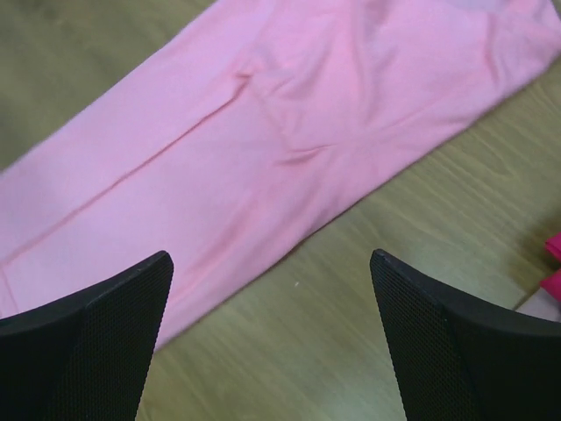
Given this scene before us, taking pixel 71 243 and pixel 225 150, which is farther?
pixel 71 243

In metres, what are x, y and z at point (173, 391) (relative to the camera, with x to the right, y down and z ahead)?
(-0.103, 0.169, 0.321)

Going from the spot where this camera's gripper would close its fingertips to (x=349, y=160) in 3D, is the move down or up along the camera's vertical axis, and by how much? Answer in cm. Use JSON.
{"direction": "up", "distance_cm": 6.4}

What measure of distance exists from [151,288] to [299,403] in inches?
8.73

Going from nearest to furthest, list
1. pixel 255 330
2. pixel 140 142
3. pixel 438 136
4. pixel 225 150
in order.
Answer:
pixel 438 136 → pixel 255 330 → pixel 225 150 → pixel 140 142

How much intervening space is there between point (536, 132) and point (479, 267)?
11.6 centimetres

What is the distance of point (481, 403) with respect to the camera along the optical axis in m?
0.068

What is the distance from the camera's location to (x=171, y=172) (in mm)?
346

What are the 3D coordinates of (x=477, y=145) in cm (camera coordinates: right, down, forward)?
(15.8, -5.5, 27.8)

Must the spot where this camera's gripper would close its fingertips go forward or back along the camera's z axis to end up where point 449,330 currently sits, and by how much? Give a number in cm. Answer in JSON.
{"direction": "back", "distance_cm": 7.0}

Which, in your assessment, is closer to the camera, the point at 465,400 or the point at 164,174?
the point at 465,400

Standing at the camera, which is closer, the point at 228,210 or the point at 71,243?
the point at 228,210

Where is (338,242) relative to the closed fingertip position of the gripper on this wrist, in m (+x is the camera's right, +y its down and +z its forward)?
(0.054, 0.006, 0.149)

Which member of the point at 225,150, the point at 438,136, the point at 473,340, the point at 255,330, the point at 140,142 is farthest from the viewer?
the point at 140,142

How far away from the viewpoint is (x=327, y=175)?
30.3 cm

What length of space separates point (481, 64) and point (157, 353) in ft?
1.275

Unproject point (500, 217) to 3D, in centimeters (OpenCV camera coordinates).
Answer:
(17.1, 0.4, 26.8)

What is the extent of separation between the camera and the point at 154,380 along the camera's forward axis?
32.7 centimetres

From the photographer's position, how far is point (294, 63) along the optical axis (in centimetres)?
32.5

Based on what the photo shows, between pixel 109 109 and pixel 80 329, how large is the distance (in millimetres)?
353

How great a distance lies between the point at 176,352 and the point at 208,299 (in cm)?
6.2

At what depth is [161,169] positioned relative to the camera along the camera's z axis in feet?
1.144

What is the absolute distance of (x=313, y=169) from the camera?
308 millimetres

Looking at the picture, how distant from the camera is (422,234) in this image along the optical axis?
281mm

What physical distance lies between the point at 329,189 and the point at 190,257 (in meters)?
0.145

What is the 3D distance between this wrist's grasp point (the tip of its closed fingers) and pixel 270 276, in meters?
0.165

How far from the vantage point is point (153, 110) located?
1.178ft
